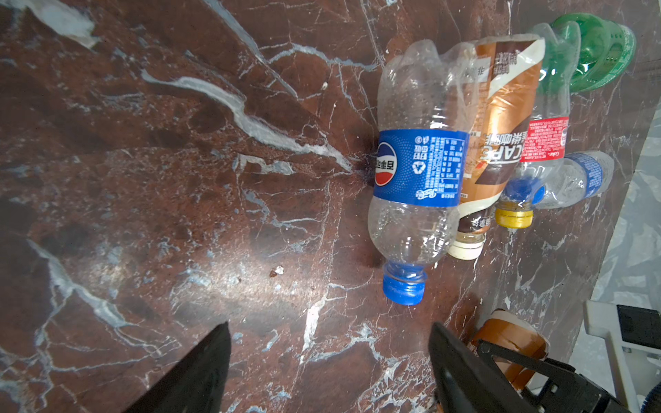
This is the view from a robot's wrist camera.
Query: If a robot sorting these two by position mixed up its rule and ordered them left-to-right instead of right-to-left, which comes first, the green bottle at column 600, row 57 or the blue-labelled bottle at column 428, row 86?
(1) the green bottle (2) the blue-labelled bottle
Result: 2
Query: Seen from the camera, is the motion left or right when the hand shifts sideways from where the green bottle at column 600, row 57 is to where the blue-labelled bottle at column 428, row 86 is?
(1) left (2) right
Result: 1
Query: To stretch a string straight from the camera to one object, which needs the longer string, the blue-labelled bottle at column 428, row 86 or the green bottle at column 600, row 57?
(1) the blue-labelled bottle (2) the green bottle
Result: 2
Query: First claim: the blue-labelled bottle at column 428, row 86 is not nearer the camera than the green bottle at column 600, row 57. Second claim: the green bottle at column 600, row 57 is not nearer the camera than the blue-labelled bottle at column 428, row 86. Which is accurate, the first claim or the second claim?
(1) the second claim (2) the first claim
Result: 1
